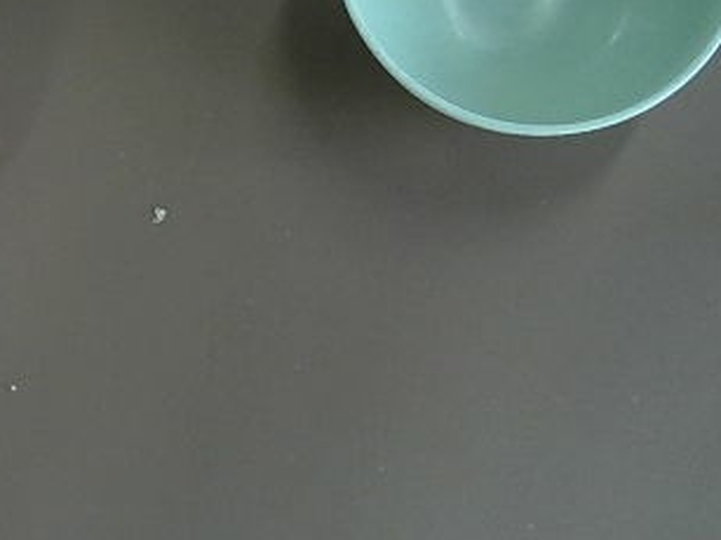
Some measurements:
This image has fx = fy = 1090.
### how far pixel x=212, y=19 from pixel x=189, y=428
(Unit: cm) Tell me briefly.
~15.2 centimeters

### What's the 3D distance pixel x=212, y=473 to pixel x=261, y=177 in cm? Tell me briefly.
Best guess: 10.9 centimeters.

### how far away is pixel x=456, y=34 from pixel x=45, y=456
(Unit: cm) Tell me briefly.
My estimate is 21.4 centimeters.

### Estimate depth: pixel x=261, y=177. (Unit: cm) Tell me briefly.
Pixel x=261, y=177 sits about 40.0 centimeters away.

